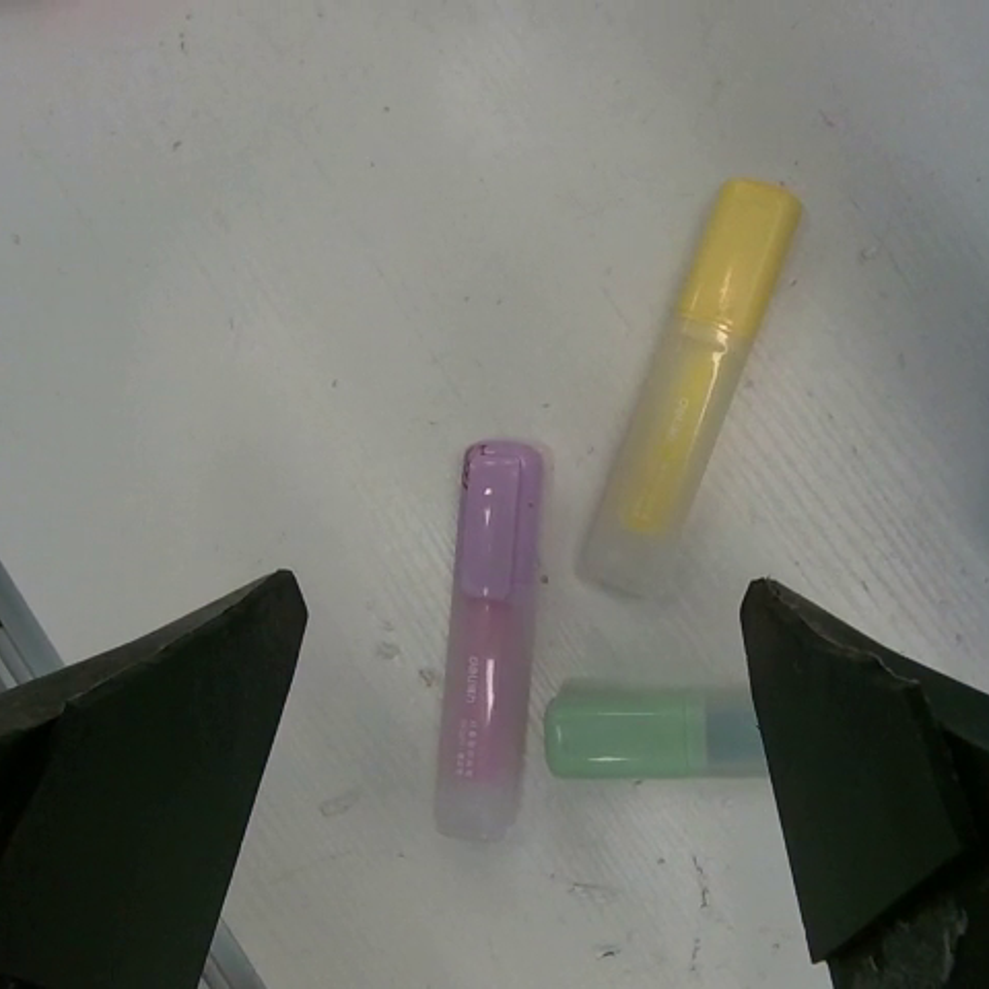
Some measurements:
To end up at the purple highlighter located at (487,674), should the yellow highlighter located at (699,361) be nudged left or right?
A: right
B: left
B: left
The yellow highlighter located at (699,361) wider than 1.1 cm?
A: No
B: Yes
B: Yes
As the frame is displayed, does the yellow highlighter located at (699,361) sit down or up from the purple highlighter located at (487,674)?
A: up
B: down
A: up
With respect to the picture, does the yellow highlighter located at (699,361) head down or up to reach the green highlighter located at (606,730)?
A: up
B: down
B: down
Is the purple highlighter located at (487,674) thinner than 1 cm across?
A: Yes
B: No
B: No
